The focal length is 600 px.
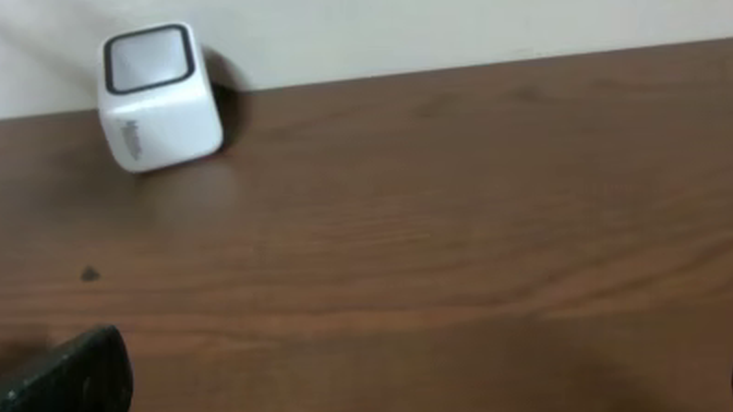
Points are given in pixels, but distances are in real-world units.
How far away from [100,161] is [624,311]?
0.460 m

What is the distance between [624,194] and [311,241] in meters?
0.212

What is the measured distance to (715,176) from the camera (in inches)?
15.11

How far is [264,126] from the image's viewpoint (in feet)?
1.839

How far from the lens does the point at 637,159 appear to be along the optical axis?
1.364ft

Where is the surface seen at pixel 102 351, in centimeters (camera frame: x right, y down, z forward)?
(-3.8, 2.1, 9.2)

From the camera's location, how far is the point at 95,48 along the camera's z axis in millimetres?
610

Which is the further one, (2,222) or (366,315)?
(2,222)

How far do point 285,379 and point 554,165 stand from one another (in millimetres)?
240

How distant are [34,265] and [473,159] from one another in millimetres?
323

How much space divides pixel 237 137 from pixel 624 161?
33.3 centimetres

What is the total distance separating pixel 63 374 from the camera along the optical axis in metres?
0.084

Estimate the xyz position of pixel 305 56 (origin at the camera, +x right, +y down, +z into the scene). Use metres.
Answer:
(-0.060, -0.151, 0.600)

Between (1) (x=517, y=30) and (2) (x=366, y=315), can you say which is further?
(1) (x=517, y=30)

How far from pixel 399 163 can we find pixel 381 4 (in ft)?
0.610

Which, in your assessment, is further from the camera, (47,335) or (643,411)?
(47,335)

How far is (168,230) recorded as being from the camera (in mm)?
450

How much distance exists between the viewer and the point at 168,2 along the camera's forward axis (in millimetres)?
578

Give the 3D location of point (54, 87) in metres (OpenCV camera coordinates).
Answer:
(-0.319, -0.123, 0.641)

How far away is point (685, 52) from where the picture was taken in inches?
21.38

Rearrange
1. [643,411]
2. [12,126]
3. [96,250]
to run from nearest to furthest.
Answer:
[643,411], [96,250], [12,126]

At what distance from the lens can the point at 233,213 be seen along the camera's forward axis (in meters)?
0.453

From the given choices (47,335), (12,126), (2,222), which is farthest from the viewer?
(12,126)
